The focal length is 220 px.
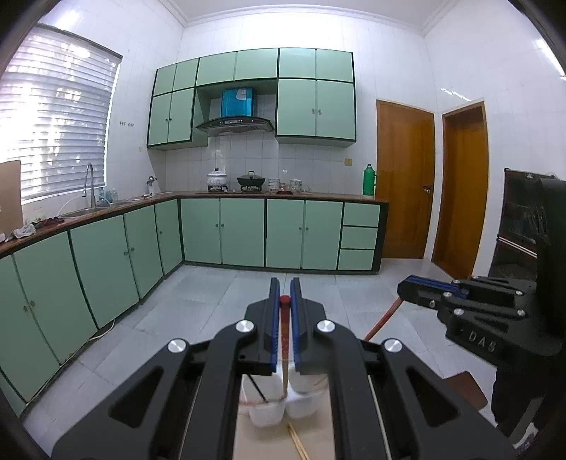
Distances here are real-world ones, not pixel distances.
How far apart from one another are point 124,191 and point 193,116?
1.083 metres

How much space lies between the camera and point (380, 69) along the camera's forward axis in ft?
6.644

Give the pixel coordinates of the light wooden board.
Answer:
[311, 439]

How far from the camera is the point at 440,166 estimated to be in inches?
87.55

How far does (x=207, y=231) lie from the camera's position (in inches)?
84.88

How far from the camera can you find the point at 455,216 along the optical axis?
2.164 meters

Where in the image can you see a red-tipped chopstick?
[284,339]

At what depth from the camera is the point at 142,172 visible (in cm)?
205.3

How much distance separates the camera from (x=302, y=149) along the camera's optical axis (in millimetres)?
2388

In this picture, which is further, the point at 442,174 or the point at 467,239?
the point at 442,174

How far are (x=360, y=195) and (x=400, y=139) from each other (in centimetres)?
96.9

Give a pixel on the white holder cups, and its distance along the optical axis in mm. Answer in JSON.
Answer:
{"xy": [279, 407], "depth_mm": 273}

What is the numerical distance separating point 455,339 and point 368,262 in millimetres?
2179

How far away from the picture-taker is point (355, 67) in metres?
2.054

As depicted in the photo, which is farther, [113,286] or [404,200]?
[404,200]

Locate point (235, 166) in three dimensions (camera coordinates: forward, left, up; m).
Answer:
(2.485, 0.585, 0.789)

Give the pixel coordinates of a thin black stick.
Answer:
(256, 387)

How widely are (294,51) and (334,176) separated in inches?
59.78

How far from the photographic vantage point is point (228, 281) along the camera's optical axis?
195.3cm

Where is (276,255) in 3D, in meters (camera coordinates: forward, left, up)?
(2.160, 0.084, -0.233)

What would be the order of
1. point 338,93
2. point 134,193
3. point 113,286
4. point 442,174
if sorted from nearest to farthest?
1. point 113,286
2. point 338,93
3. point 134,193
4. point 442,174
